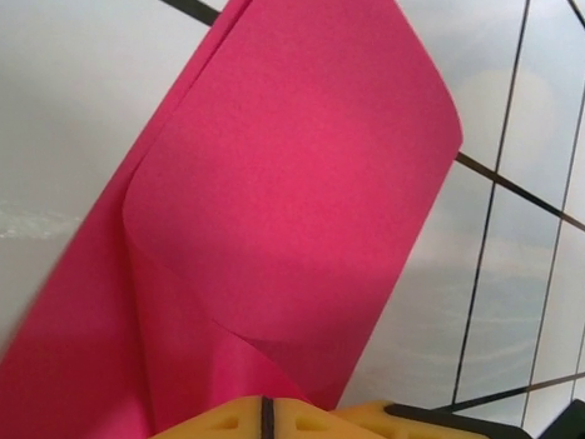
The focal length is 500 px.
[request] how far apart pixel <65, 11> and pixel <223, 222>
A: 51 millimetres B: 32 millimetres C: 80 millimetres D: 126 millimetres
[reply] A
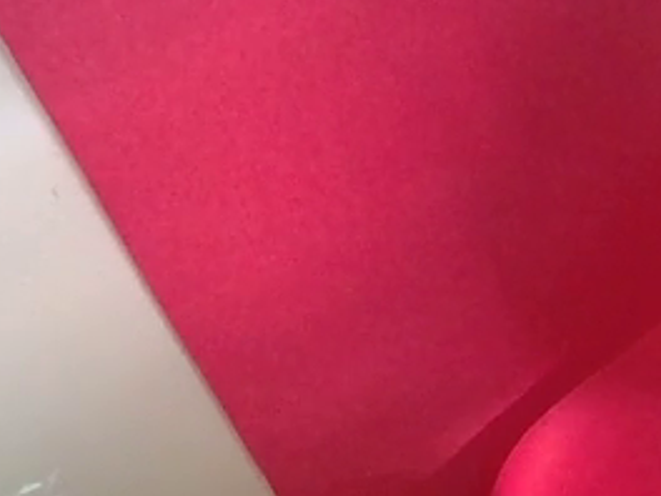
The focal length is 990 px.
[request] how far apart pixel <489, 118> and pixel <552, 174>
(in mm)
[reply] 9 millimetres
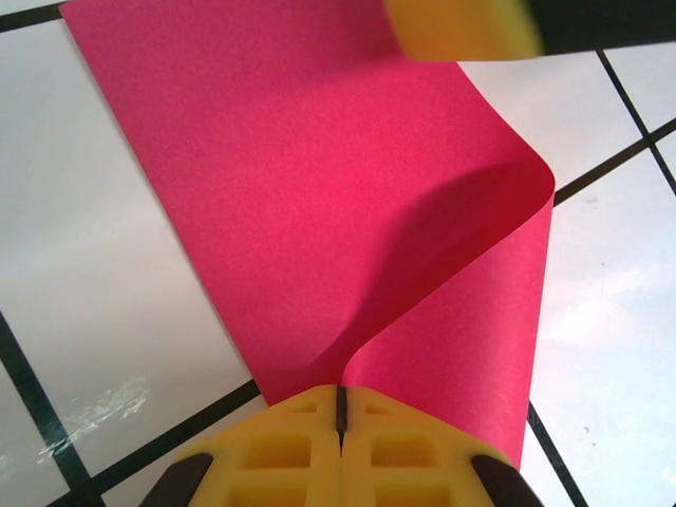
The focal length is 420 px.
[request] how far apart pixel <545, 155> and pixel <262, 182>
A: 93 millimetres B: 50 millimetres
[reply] A
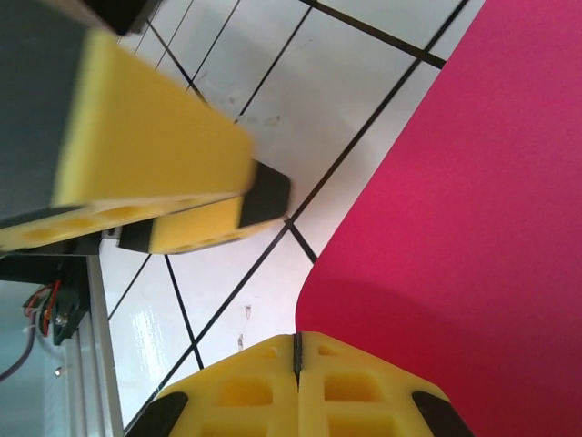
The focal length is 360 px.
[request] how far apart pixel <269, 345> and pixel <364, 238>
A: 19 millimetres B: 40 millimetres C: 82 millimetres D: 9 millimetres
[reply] C
